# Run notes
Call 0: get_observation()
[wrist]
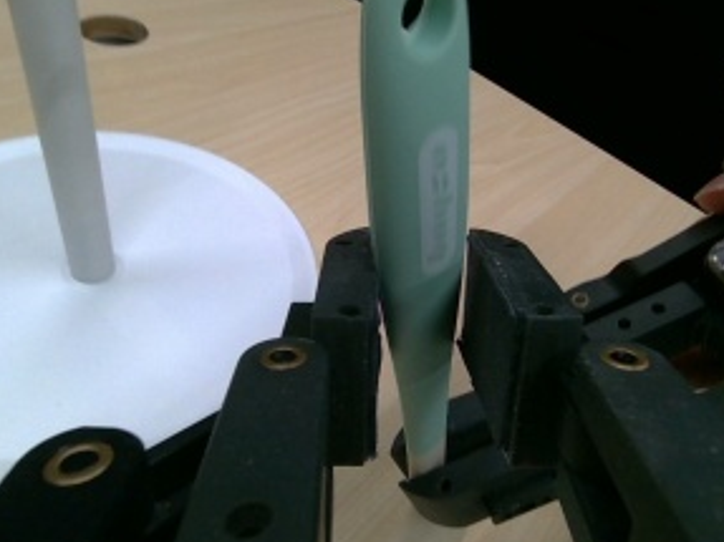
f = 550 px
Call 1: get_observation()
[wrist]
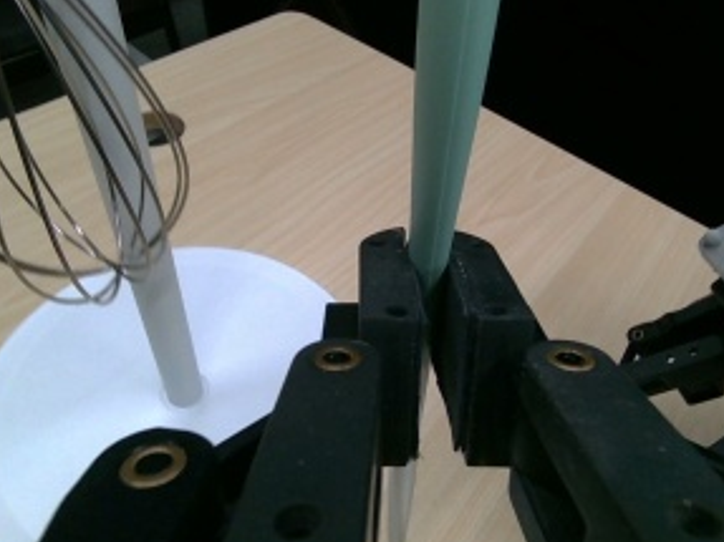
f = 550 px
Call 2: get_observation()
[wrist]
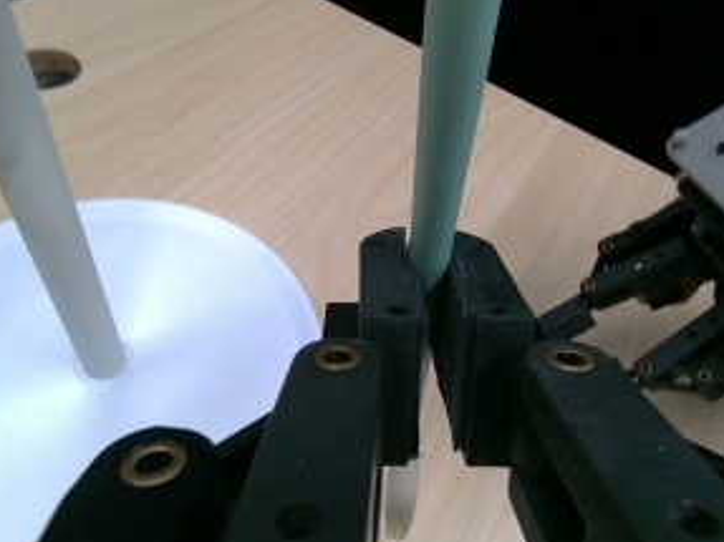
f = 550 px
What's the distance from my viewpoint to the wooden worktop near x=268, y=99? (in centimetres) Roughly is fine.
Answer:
42
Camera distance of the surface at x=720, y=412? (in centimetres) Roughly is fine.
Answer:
31
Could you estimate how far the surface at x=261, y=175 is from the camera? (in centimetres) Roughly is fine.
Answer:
37
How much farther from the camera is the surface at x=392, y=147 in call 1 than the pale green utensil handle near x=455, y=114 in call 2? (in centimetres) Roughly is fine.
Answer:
40
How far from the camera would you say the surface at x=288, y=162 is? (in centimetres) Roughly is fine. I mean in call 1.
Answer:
45
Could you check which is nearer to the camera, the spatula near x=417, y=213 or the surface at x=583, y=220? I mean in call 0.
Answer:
spatula near x=417, y=213
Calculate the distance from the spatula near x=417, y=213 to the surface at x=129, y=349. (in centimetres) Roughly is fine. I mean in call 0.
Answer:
18
